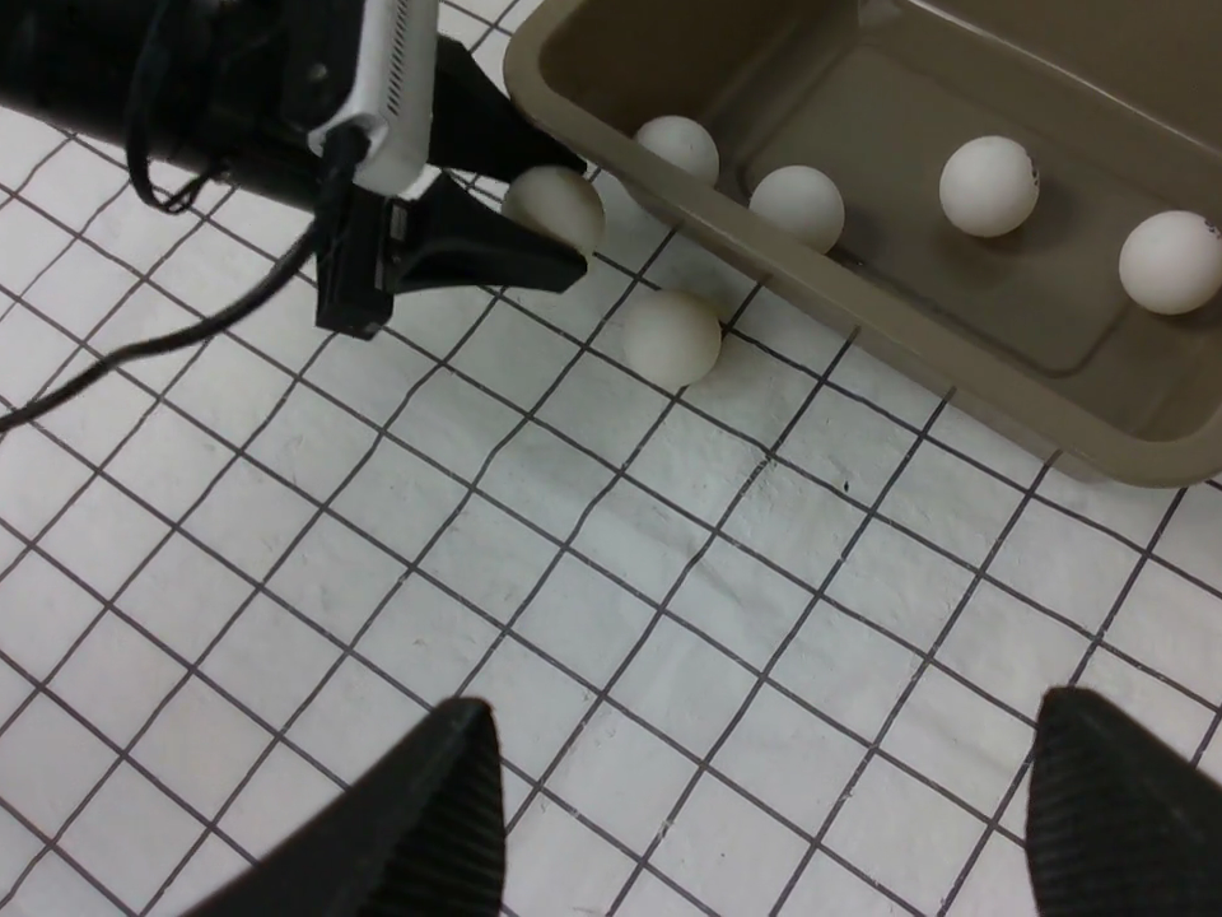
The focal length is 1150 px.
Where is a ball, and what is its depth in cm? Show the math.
Location: (1176, 252)
Edge pixels: (1138, 227), (1209, 299)
Size in pixels = sqrt((1209 - 1138)**2 + (299 - 227)**2) = 101 px
Real size ~ 3.9 cm
Depth = focal length * real size / size in pixels = 1150 * 3.9 / 101 = 44.4 cm
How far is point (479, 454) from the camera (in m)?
0.476
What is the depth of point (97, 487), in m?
0.485
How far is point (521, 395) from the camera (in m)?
0.485
